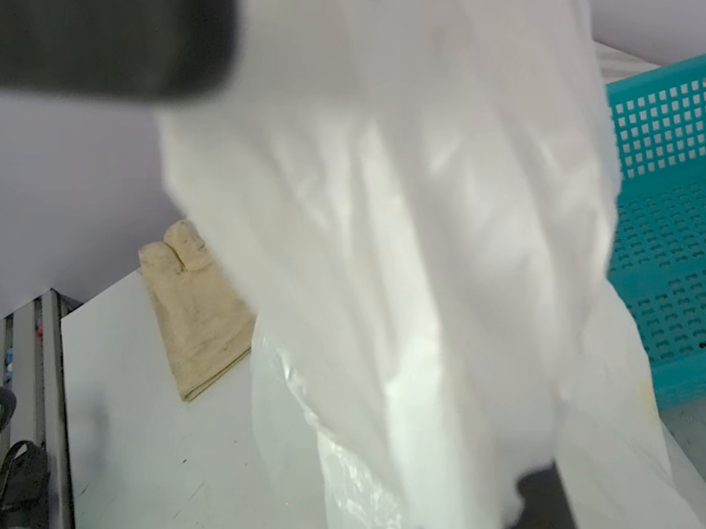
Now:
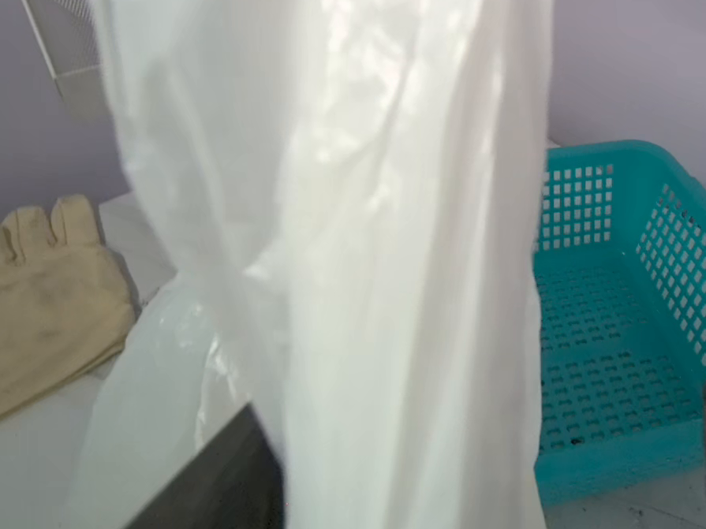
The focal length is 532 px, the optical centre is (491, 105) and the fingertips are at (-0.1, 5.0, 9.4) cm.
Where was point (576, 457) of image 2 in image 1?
[704, 359]
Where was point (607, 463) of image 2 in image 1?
out of view
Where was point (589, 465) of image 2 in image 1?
out of view
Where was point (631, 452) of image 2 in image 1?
out of view
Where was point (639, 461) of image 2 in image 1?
out of view
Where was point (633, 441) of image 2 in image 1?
out of view
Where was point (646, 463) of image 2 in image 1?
out of view
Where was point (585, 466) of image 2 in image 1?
out of view
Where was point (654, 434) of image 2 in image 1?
out of view
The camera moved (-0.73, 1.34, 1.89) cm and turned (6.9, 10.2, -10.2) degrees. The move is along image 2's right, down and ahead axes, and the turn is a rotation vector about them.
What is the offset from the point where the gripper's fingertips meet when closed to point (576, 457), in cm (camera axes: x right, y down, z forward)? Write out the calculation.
Match in image 1: (704, 359)
Lens distortion: small, but non-square pixels can throw off triangulation
Depth by eye ≈ 27.4 cm
Right of the camera ≈ 4.4 cm
Down from the camera ≈ 17.0 cm
Offset = (right, down, depth) - fingertips = (4.4, 17.0, 27.4) - (-0.1, 5.0, 9.4) = (4.5, 12.0, 18.0) cm
Is that point where the fingertips would close? no
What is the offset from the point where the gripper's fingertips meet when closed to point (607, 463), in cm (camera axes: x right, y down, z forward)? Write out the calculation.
Match in image 1: out of view, so can't triangulate
Depth by eye ≈ 27.2 cm
Right of the camera ≈ 5.9 cm
Down from the camera ≈ 17.1 cm
Offset = (right, down, depth) - fingertips = (5.9, 17.1, 27.2) - (-0.1, 5.0, 9.4) = (6.0, 12.1, 17.8) cm
Is that point where the fingertips would close? no
